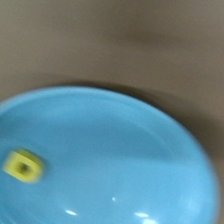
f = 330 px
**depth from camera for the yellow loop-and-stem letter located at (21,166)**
Around 0.272 metres.

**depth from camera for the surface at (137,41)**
Around 0.224 metres.

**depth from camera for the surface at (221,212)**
Around 0.281 metres.

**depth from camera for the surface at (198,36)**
Around 0.217 metres.

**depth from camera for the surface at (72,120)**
Around 0.252 metres.

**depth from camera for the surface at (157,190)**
Around 0.270 metres.

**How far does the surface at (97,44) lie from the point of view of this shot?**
Around 0.228 metres.

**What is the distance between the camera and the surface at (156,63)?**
Around 0.229 metres.

